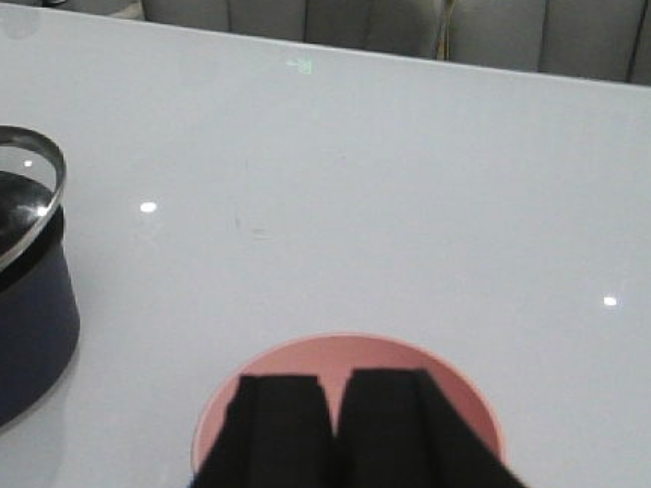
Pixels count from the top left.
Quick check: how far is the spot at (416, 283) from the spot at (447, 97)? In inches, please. 12.8 inches.
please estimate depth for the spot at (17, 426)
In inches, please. 16.2 inches.
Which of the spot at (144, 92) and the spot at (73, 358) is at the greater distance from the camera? The spot at (144, 92).
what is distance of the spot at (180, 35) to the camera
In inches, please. 37.3 inches.
